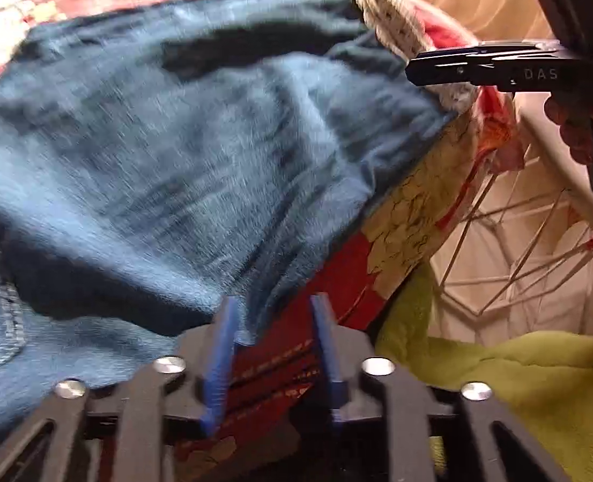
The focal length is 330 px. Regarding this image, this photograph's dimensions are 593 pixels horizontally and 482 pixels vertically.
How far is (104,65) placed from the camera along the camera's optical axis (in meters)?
0.148

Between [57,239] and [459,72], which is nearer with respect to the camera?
[57,239]

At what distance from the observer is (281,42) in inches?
7.26

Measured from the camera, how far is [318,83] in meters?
0.182

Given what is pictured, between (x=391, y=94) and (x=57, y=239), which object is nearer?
(x=57, y=239)

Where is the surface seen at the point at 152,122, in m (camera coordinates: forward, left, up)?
(0.142, 0.069, 0.057)

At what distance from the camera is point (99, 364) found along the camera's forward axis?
3.84 inches

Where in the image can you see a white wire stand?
(528,248)

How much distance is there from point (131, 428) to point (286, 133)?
146mm

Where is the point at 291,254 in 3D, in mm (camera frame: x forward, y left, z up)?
(146, 2, -6)

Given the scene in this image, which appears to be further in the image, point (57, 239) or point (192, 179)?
point (192, 179)

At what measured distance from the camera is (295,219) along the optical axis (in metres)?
0.151

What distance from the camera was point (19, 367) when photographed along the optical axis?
82 mm

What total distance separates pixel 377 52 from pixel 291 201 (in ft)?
0.510

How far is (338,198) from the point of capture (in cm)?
16.4

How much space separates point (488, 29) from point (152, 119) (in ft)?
5.123

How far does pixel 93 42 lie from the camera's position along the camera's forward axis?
155 millimetres

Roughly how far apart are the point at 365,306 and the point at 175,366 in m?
0.152
